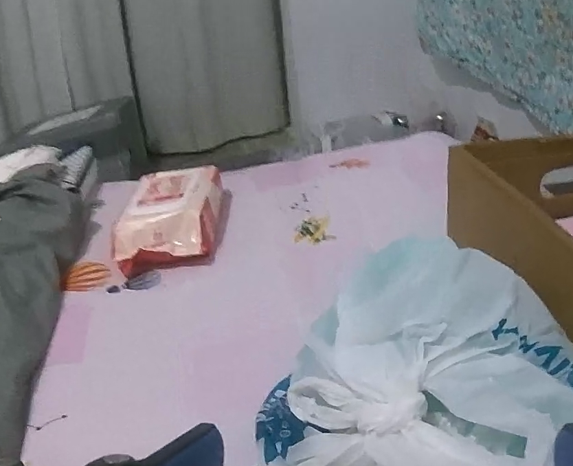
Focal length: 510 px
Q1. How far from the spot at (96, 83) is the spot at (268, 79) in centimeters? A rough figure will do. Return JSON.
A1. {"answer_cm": 84}

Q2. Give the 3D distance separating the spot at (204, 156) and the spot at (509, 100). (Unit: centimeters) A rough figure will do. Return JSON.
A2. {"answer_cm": 139}

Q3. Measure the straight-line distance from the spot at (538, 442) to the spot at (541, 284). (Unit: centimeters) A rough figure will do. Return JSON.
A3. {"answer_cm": 16}

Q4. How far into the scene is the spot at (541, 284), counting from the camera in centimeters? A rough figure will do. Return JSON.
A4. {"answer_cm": 33}

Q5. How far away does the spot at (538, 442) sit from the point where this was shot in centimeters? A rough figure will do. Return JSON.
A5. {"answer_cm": 19}

